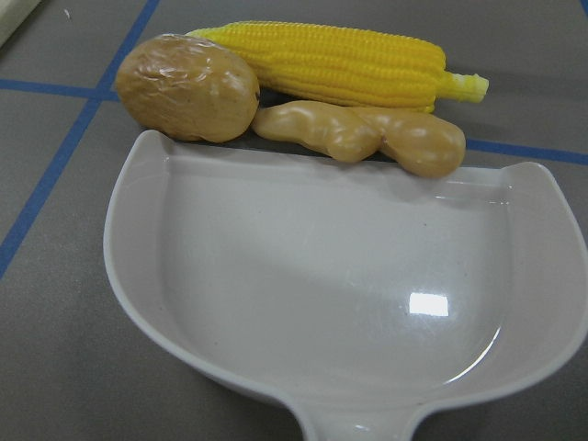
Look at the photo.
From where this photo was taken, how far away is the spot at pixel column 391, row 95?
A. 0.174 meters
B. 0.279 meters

B. 0.279 meters

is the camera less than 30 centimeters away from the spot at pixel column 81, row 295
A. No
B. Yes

B. Yes

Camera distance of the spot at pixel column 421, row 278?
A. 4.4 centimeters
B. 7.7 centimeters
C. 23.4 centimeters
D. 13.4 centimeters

C. 23.4 centimeters

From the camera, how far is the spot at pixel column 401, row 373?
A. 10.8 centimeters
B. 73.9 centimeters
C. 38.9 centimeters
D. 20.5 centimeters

D. 20.5 centimeters

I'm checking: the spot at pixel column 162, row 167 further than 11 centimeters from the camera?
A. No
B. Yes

B. Yes

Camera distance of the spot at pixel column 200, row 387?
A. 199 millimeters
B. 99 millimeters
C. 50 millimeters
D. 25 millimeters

A. 199 millimeters

